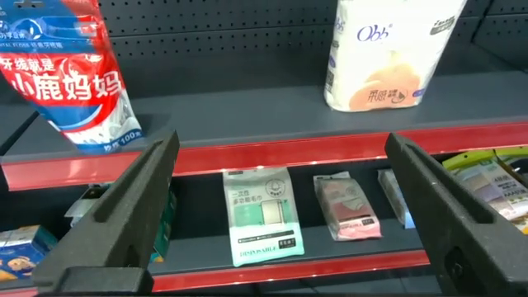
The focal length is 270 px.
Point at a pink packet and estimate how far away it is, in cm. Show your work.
Location: (346, 205)
Edge pixels: (324, 215), (367, 199)
Size in pixels = sqrt((367 - 324)^2 + (215 - 199)^2) = 46 px
Physical size ≈ 12.6 cm
Depth = focal length * physical size / size in pixels = 270 * 12.6 / 46 = 74.0 cm
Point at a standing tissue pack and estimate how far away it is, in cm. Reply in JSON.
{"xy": [388, 54], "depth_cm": 36.3}
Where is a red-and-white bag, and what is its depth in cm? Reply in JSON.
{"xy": [71, 78], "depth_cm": 32.2}
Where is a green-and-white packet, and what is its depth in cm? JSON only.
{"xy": [263, 212], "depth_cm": 69.3}
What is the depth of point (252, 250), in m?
0.66
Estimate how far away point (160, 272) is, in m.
0.69
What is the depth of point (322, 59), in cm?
57.0
